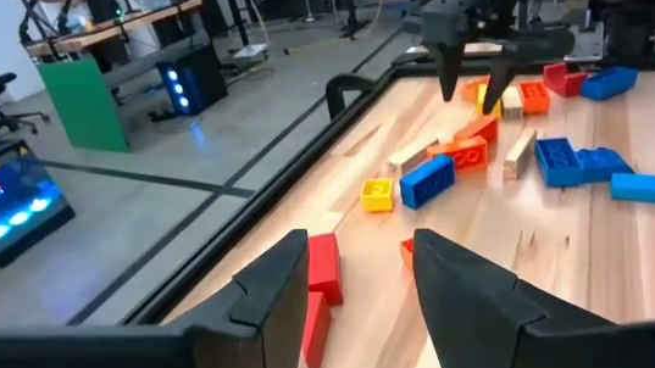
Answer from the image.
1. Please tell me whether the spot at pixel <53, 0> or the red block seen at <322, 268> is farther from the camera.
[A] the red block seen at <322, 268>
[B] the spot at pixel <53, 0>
[B] the spot at pixel <53, 0>
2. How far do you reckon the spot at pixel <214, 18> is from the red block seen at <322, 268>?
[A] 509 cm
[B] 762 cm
[A] 509 cm
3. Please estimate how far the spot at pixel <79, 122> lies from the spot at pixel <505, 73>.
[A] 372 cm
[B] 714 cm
[A] 372 cm
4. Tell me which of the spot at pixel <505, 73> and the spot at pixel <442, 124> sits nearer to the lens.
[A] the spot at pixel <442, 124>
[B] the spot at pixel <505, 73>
[B] the spot at pixel <505, 73>
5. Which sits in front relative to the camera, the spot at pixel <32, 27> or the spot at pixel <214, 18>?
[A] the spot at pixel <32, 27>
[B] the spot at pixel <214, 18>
[A] the spot at pixel <32, 27>
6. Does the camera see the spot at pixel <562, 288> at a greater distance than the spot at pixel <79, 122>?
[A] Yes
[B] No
[B] No
